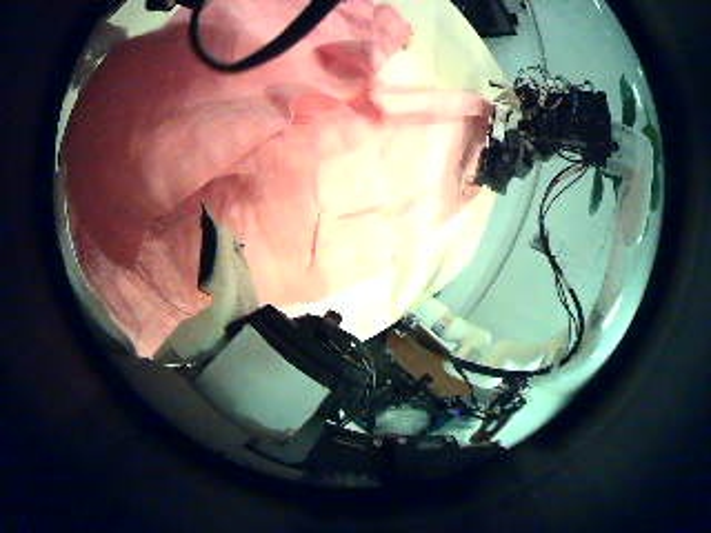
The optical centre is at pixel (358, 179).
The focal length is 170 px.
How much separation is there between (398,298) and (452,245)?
20.1 centimetres

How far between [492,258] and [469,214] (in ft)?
3.02

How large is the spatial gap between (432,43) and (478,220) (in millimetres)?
558

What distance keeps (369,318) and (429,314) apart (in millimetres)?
291

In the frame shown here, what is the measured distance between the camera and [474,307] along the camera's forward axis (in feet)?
3.22

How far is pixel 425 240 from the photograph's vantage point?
299 millimetres

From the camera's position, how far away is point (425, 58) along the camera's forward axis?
0.581 ft

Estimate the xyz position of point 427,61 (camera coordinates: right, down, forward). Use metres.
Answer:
(0.091, -0.155, 0.180)

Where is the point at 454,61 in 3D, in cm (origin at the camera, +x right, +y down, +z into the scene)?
(15.6, -19.3, 21.1)

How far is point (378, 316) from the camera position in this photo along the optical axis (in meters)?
0.31

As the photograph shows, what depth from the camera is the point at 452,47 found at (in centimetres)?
20.1

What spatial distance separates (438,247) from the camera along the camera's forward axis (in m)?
0.35

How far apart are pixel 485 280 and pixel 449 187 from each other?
1.27m

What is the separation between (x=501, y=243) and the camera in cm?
85.8

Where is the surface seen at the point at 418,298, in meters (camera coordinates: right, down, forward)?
(0.176, 0.347, 0.408)

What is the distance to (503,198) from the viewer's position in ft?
2.78

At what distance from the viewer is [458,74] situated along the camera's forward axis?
0.739 ft

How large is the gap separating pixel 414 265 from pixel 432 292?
28.1 centimetres
